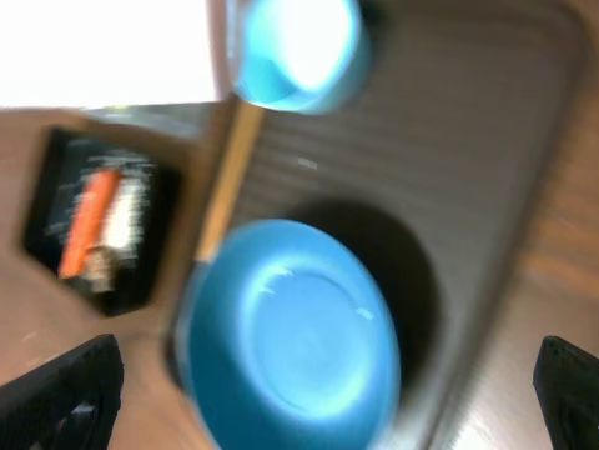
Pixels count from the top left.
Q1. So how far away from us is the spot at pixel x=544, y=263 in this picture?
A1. The depth is 25.6 centimetres.

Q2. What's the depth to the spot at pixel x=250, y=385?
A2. Close to 37.9 centimetres.

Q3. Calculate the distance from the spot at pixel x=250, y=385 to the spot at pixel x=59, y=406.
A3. About 32.3 centimetres.

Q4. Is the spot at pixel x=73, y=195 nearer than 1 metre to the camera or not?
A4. Yes

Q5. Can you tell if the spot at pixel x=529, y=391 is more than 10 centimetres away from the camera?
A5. Yes

